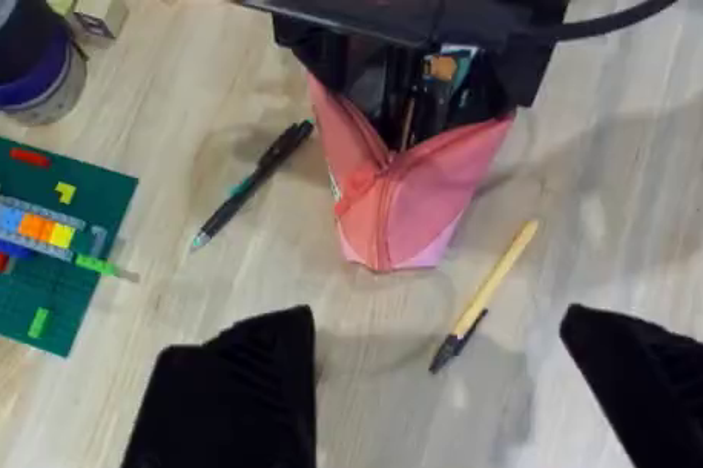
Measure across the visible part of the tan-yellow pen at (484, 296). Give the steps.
Real span ≈ 14.4 cm
Opposite edges: (435, 372), (535, 219)
Span in pixels = sqrt((535 - 435)^2 + (372 - 219)^2) = 183 px
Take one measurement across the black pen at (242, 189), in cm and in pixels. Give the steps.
Real span ≈ 14.3 cm
Opposite edges: (190, 246), (308, 120)
Span in pixels = sqrt((308 - 190)^2 + (246 - 120)^2) = 173 px
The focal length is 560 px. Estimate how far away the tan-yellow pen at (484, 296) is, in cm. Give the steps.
Depth = focal length * real span / span in pixels = 560 * 14.4 / 183 = 44.1 cm
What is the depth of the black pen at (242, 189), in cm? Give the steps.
Depth = focal length * real span / span in pixels = 560 * 14.3 / 173 = 46.3 cm
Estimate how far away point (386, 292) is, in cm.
44.5
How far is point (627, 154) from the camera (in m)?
0.449
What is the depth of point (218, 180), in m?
0.474
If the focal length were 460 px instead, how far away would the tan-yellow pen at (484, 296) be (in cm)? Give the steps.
Depth = focal length * real span / span in pixels = 460 * 14.4 / 183 = 36.2 cm
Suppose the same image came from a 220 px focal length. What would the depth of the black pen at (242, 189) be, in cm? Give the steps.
Depth = focal length * real span / span in pixels = 220 * 14.3 / 173 = 18.2 cm
